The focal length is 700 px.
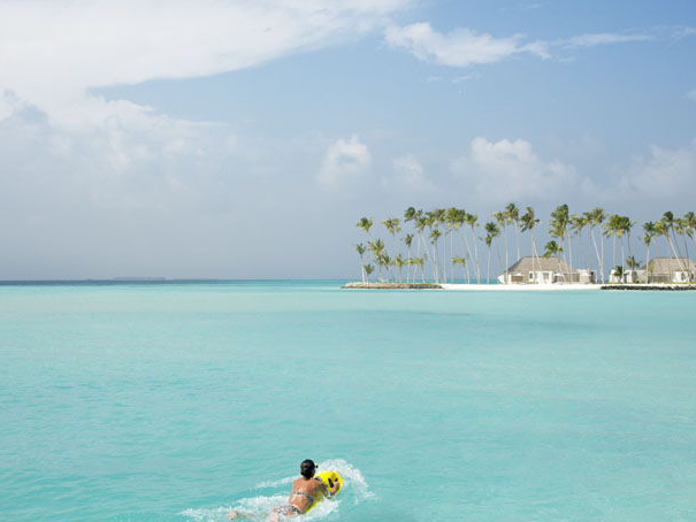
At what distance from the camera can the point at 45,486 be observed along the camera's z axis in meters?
11.7

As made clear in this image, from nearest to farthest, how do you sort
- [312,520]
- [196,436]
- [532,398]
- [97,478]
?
[312,520] → [97,478] → [196,436] → [532,398]

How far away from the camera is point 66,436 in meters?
15.5

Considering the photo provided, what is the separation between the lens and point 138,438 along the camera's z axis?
1531cm

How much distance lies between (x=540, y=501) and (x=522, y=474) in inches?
61.1

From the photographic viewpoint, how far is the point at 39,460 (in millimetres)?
13412

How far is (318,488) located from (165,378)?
15253mm

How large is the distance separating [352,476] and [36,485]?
544 cm

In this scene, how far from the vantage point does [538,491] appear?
444 inches

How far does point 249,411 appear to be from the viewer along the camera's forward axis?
729 inches

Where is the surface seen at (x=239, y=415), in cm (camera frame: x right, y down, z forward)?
(-281, 404, 1787)

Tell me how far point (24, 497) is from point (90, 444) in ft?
12.2

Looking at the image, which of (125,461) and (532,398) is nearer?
(125,461)

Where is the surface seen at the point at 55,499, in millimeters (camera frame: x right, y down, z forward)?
(-4693, 3843, 10971)

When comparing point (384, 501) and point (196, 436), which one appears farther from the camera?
point (196, 436)

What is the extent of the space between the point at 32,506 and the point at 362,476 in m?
5.40

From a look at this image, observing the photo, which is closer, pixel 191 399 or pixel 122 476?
pixel 122 476

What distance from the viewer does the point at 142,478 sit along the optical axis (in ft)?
39.8

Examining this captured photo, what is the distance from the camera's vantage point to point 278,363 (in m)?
28.5

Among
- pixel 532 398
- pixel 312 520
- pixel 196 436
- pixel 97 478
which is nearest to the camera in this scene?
pixel 312 520

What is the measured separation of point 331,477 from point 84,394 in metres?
13.1

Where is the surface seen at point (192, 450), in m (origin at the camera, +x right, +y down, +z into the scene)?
(-3.22, 3.94, 14.23)

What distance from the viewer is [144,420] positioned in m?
17.2
